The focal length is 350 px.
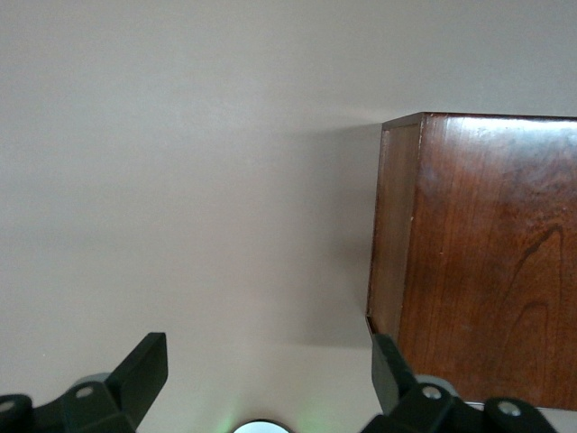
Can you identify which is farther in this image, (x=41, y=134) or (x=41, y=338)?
(x=41, y=338)

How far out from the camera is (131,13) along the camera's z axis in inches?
21.86

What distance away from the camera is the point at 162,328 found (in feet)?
2.192

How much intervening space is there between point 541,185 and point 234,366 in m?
0.584

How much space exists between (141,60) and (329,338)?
585 millimetres

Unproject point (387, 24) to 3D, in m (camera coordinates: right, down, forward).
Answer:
(0.149, -0.304, 0.538)

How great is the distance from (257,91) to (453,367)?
19.15 inches

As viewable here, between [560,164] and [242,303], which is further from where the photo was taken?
[242,303]

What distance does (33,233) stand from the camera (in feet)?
2.104

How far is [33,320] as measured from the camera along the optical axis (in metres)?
0.679

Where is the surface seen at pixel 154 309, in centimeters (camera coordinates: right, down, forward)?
(-26.0, 17.0, 66.1)

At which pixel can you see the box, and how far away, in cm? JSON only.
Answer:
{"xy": [487, 271], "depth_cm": 39.4}

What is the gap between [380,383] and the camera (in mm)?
138

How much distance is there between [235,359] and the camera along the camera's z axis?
0.674 m

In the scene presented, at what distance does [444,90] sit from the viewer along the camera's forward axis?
553 millimetres

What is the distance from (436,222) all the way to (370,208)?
215 millimetres

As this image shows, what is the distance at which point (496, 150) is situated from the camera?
36.8 cm
